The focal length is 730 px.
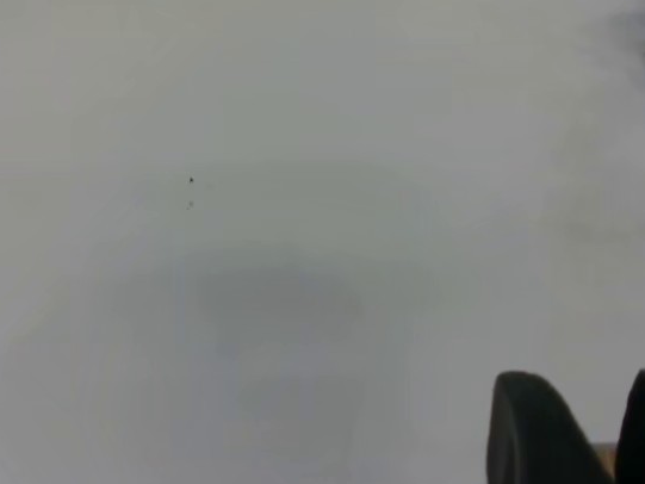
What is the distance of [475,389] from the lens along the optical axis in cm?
46.7

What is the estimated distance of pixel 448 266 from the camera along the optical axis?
50.5cm

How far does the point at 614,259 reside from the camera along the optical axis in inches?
20.03

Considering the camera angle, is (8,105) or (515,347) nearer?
(515,347)

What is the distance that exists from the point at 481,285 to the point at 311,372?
0.13 m

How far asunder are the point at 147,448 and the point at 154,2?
368mm

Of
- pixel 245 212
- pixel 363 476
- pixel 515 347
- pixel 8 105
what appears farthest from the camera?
pixel 8 105

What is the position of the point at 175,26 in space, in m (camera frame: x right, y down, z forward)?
(-0.120, -0.176, 0.602)

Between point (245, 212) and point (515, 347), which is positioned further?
point (245, 212)

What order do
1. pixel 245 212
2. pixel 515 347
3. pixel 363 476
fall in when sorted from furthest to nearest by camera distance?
pixel 245 212, pixel 515 347, pixel 363 476

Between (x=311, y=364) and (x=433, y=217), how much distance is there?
139 millimetres

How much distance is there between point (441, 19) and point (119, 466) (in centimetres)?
42.1

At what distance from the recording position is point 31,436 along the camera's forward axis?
0.45 metres

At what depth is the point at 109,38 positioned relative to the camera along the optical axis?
0.60 meters

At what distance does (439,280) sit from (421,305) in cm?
2.3

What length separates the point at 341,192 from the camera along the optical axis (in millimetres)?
532

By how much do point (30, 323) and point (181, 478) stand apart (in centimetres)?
14.8

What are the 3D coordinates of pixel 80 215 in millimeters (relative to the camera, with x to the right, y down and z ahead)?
(-174, -19, 523)

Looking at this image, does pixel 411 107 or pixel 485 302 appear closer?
pixel 485 302

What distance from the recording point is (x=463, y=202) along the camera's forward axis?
0.53 meters

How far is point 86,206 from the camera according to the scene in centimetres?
52.6

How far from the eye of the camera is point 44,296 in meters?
0.49

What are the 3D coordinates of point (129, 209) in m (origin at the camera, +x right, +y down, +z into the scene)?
(-0.139, -0.024, 0.525)
